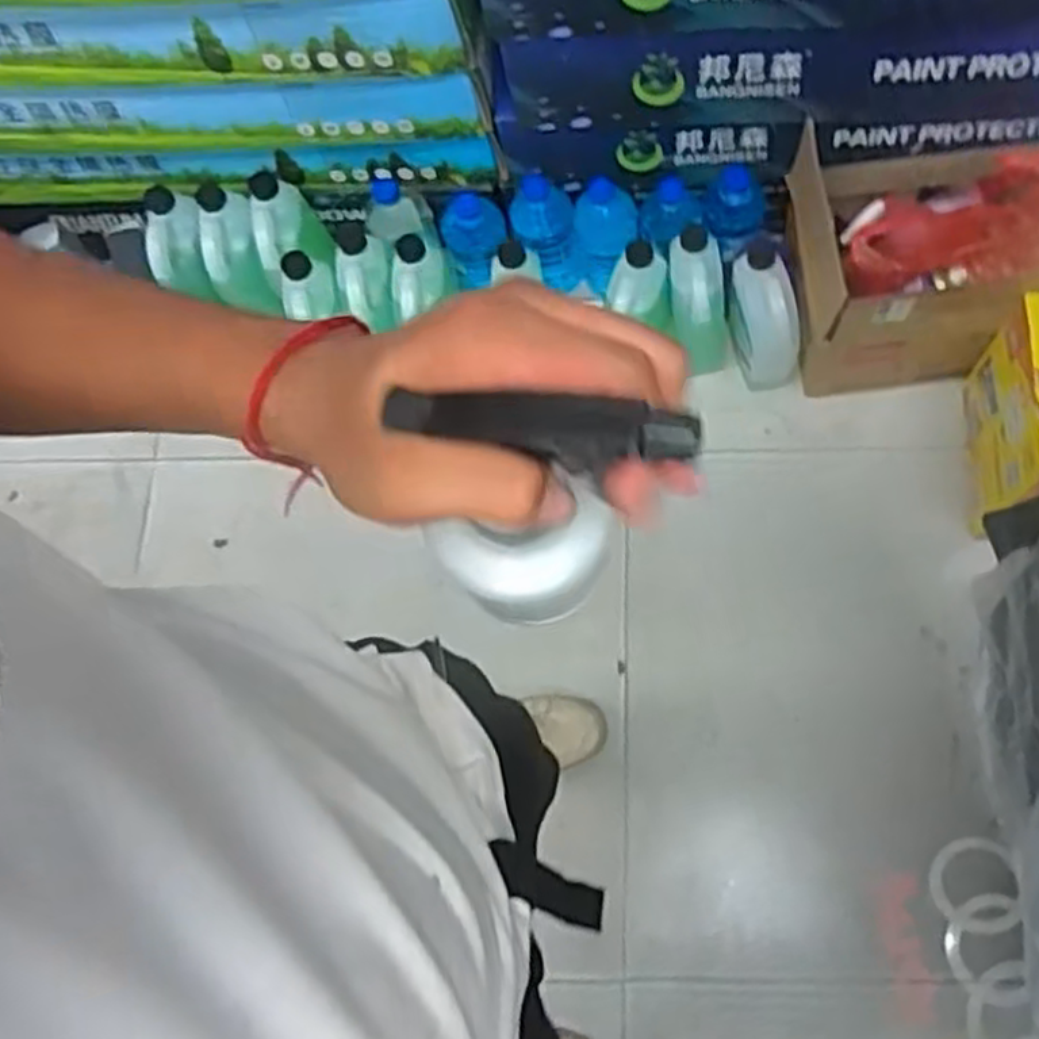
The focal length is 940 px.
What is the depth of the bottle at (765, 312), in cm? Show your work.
Endpoints: (753, 238), (775, 389)
Real size: about 23.3 cm
Size in the image = sqrt((775 - 753)^2 + (389 - 238)^2) = 153 px
Distance from the camera = focal length * real size / size in the image = 940 * 23.3 / 153 = 143.2 cm
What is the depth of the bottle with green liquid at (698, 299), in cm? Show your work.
Endpoints: (691, 224), (702, 375)
Real size: about 22.5 cm
Size in the image = sqrt((702 - 691)^2 + (375 - 224)^2) = 151 px
Distance from the camera = focal length * real size / size in the image = 940 * 22.5 / 151 = 140.1 cm
